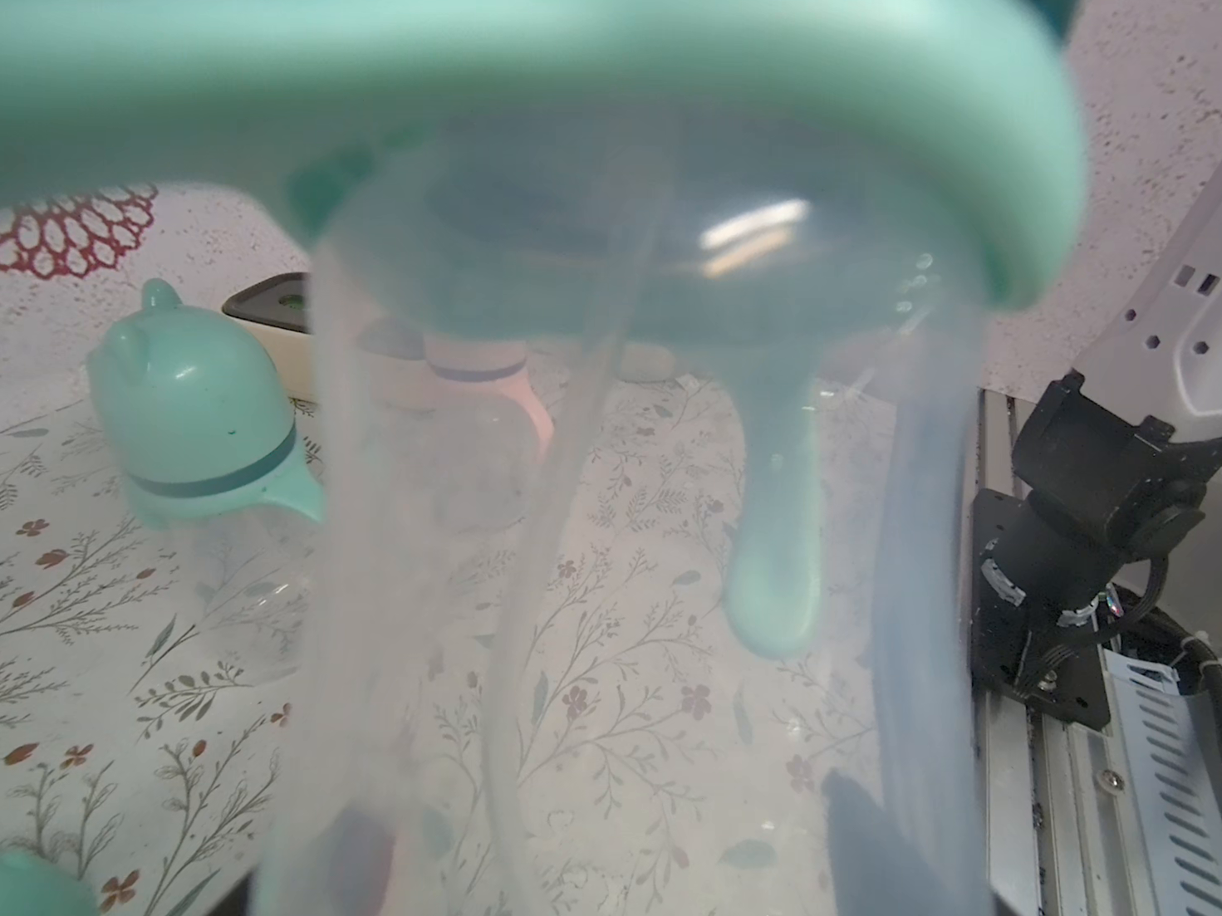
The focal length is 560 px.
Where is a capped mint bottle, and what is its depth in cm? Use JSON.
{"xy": [205, 424], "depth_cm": 21.1}
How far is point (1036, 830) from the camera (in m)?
0.282
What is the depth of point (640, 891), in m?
0.257
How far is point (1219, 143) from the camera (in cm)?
47.8
